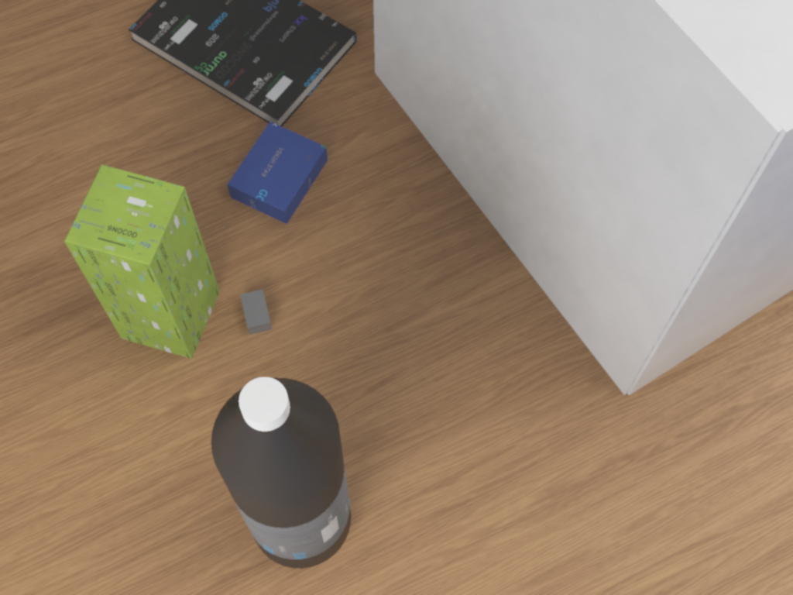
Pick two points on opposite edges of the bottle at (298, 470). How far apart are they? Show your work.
True size: about 8.7 cm
Edges: (224, 481), (344, 464)
Size in the image = sqrt((344 - 224)^2 + (481 - 464)^2) = 121 px
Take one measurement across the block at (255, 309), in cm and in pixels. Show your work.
True size: about 3.9 cm
Edges: (251, 292), (260, 331)
Size in the image = sqrt((260 - 251)^2 + (331 - 292)^2) = 40 px
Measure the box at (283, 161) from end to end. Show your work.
True size: about 8.8 cm
Edges: (254, 208), (300, 135)
Size in the image = sqrt((300 - 254)^2 + (208 - 135)^2) = 86 px
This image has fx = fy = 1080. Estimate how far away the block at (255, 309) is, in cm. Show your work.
Distance from the camera = focal length * true size / size in the image = 1080 * 3.9 / 40 = 105.3 cm
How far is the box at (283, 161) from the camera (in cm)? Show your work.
Distance from the camera = focal length * true size / size in the image = 1080 * 8.8 / 86 = 110.5 cm
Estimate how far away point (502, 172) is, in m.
0.98
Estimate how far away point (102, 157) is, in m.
1.10
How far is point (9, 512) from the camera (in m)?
0.95
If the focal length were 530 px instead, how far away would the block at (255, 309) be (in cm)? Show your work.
Distance from the camera = focal length * true size / size in the image = 530 * 3.9 / 40 = 51.7 cm
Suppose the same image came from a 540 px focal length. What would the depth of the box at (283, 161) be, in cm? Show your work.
Distance from the camera = focal length * true size / size in the image = 540 * 8.8 / 86 = 55.3 cm
